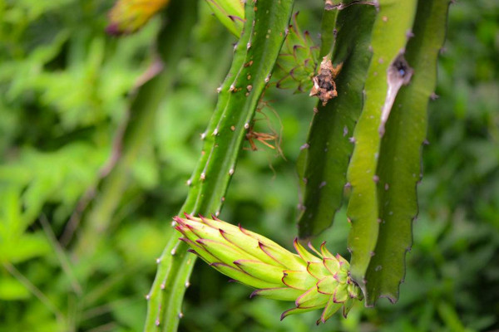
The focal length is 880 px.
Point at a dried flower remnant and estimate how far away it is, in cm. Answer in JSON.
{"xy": [325, 81], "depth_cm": 62.6}
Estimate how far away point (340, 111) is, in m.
0.651
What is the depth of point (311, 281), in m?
0.600
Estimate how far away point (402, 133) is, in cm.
58.6
